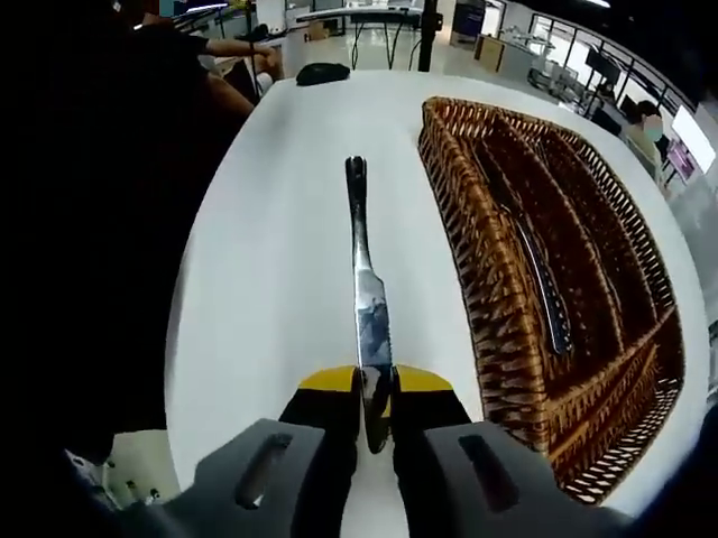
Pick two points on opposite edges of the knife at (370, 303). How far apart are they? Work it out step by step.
Real size ≈ 1.8 cm
Endpoints: (354, 306), (386, 302)
Size in the image = √((386 - 354)² + (306 - 302)²) = 32 px
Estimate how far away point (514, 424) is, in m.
0.08
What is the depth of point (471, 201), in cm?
12.2
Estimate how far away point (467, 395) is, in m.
0.12
